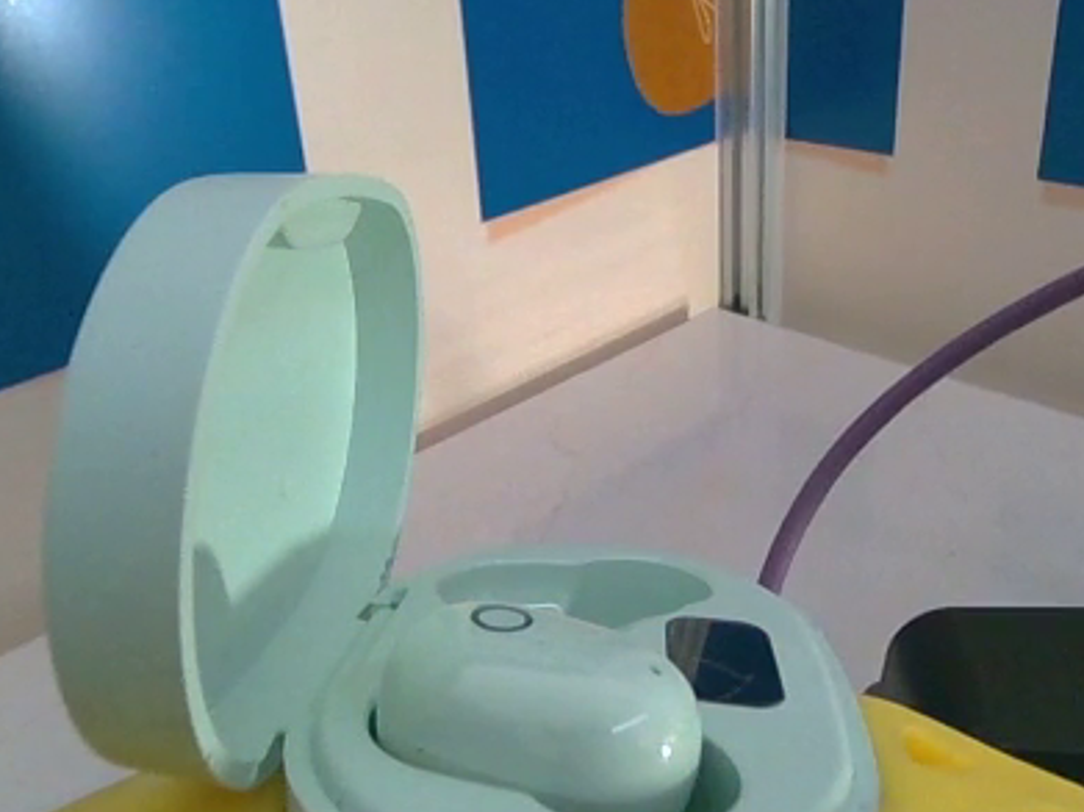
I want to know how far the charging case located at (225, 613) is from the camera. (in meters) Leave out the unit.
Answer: 0.080
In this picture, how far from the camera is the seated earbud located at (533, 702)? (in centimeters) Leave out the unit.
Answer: 6.6
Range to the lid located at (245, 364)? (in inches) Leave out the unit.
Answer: 3.2
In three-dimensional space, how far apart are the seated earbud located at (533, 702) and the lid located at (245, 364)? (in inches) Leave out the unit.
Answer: 1.4
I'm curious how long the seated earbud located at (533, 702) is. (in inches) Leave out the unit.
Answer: 0.8
